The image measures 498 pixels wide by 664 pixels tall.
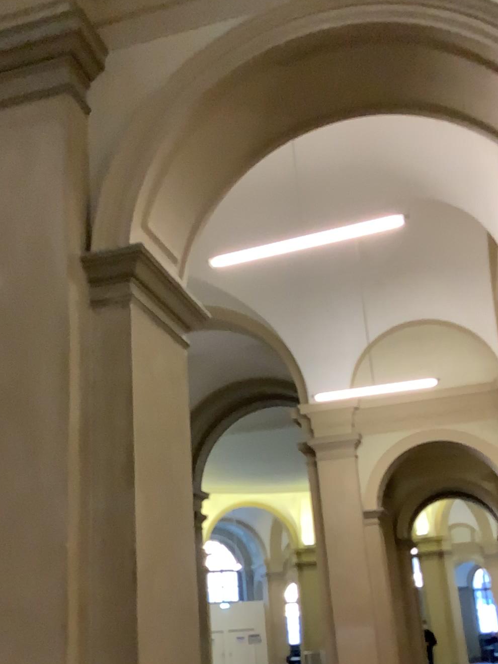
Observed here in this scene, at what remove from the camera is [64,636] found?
2627 mm

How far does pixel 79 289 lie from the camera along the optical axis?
321 centimetres

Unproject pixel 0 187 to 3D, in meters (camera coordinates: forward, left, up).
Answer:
(3.32, 1.04, 0.60)

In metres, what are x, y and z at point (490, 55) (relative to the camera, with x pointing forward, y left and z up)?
(3.10, -0.93, 1.06)

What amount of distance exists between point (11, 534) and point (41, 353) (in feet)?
2.22

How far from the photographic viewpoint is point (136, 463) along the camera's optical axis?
119 inches

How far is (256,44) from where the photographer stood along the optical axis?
3.39 meters

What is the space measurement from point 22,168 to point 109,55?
0.73 meters

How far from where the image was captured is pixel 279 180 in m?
4.12

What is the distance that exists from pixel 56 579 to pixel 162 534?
457mm

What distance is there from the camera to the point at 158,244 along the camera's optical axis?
138 inches

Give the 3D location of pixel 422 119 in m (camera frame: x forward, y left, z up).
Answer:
(3.75, -0.81, 0.99)

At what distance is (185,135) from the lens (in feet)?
11.6

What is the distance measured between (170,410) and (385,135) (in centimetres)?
174

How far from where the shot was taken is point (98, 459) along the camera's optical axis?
9.79ft

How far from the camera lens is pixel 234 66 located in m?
3.40
